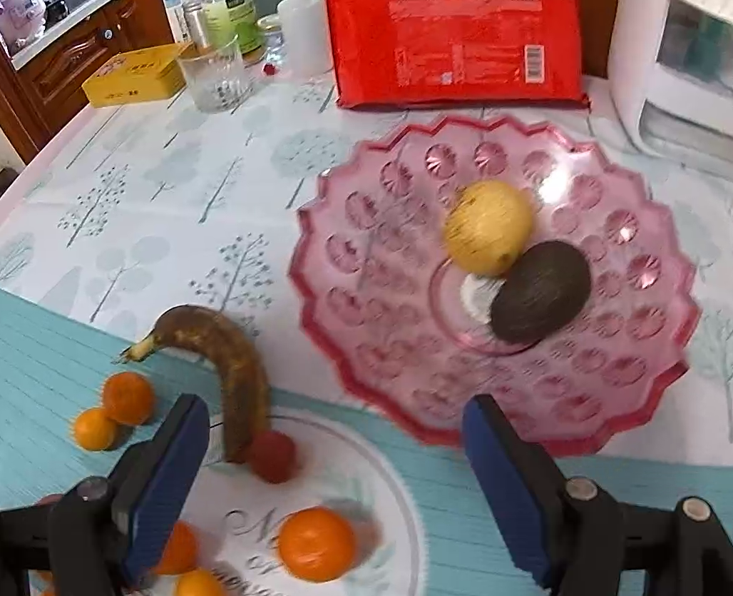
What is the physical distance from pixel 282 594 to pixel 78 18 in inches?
67.67

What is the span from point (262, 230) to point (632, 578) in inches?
15.85

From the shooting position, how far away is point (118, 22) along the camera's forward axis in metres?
1.24

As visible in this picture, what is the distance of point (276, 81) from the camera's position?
1.736 feet

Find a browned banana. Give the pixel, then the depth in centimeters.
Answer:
[238,365], 27.5 centimeters

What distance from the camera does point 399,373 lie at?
9.58 inches

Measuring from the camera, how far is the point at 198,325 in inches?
11.58

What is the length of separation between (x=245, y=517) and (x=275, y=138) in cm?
38.0

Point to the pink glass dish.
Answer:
(384, 193)

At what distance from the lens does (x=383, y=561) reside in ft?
0.75

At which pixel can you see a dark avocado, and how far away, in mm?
(541, 293), 263 mm

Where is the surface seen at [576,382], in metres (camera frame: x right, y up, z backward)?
(0.132, -0.053, -0.247)

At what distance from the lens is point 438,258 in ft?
1.13

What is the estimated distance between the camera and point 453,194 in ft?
1.15

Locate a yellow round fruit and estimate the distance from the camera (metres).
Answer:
[488, 227], 0.283 metres

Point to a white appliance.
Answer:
[719,65]

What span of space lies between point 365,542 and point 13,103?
4.718ft

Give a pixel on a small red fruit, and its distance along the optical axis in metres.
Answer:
[274, 457], 0.246 metres

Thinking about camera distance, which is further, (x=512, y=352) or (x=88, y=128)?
(x=88, y=128)

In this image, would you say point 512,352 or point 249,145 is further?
point 249,145

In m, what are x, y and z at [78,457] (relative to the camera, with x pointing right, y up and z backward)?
(-0.222, -0.128, -0.270)

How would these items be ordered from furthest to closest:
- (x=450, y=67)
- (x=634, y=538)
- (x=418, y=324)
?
(x=450, y=67), (x=418, y=324), (x=634, y=538)

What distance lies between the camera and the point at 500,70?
0.41 meters
